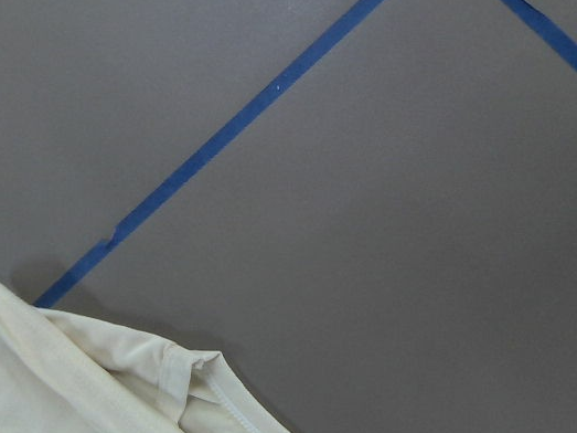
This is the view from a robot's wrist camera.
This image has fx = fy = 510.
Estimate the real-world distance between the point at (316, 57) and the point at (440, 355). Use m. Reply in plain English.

Looks like 0.176 m.

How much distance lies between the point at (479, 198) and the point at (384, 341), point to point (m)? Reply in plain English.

Somewhere around 0.091 m.

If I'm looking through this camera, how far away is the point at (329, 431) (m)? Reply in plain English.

Around 0.274 m.

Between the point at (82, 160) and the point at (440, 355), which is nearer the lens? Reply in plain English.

The point at (440, 355) is closest.

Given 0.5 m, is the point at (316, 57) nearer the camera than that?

yes

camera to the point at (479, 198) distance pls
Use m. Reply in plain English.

I'd estimate 0.264 m.

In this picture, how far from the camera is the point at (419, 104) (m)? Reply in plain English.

Approximately 0.275 m.

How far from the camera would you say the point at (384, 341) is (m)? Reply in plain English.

The depth is 0.272 m.

